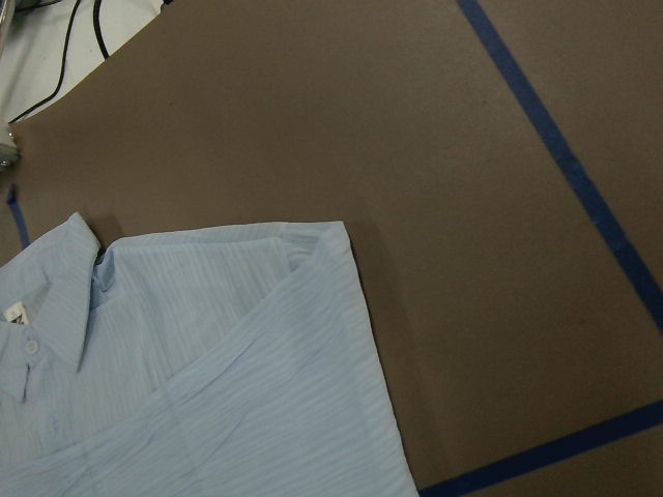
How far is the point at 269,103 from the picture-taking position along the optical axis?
33.8 centimetres

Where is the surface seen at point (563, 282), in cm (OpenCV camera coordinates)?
(12.1, 1.8, 25.1)

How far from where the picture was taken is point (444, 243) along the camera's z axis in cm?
27.8

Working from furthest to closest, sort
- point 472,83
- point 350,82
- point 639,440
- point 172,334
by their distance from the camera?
1. point 172,334
2. point 350,82
3. point 472,83
4. point 639,440

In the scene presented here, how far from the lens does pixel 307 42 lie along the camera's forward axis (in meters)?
0.332

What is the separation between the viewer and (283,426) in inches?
11.87

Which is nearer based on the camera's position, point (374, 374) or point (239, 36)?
point (374, 374)

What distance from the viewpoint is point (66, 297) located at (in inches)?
15.19

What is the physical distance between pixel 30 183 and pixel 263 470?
0.325 meters

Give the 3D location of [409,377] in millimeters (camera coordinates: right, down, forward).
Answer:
(44, 75, 277)

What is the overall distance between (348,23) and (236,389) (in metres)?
0.256

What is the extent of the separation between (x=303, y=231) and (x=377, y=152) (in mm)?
70

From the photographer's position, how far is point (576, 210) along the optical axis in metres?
0.253

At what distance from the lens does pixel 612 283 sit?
242 mm

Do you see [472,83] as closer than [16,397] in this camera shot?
Yes

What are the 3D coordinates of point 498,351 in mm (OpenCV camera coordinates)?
(90, 57, 259)

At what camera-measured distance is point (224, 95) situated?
1.165 feet

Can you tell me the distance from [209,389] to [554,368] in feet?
0.710

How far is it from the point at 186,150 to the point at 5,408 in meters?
0.273

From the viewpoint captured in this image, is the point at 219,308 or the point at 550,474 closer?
the point at 550,474

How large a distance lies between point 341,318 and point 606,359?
0.140m

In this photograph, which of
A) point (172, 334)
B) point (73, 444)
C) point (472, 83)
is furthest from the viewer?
point (73, 444)

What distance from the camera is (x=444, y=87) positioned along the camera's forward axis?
0.948 feet
